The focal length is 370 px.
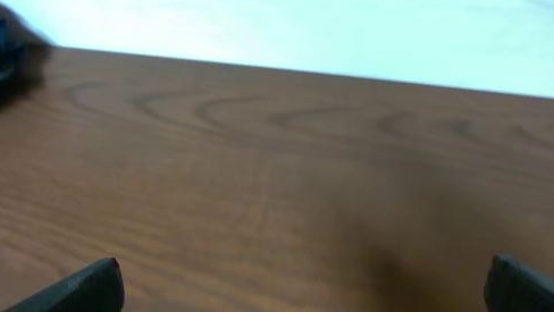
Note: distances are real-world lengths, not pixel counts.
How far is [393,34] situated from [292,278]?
1.034 feet

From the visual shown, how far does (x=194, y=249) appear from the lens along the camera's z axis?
1.213 ft

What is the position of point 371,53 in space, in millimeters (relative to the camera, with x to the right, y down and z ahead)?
(126, -135, 479)

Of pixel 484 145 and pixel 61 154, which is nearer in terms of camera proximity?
pixel 484 145

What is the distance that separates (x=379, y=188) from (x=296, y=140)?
0.387 ft

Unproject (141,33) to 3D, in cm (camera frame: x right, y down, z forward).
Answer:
(-19.8, -18.0, 55.2)

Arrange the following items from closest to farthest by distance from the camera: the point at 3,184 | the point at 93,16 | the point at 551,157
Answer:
the point at 551,157, the point at 3,184, the point at 93,16

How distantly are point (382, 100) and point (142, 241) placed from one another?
1.111 feet

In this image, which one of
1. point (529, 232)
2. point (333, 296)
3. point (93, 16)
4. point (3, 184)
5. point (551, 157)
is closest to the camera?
point (333, 296)

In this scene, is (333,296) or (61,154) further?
(61,154)

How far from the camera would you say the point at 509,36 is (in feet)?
1.361

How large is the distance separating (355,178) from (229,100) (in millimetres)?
208

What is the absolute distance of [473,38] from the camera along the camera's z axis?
0.427 m

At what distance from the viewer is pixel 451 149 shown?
42.8cm

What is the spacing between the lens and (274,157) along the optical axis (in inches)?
17.29

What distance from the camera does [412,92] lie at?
49.6 centimetres

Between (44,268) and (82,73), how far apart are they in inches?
12.41

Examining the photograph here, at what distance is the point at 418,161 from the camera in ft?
1.379

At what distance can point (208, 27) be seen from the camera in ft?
1.684

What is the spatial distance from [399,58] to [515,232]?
25.1cm

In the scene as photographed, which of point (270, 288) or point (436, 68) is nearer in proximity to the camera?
point (270, 288)

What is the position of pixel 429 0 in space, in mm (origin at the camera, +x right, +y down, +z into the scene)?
(175, -178, 407)

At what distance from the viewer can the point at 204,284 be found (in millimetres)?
346
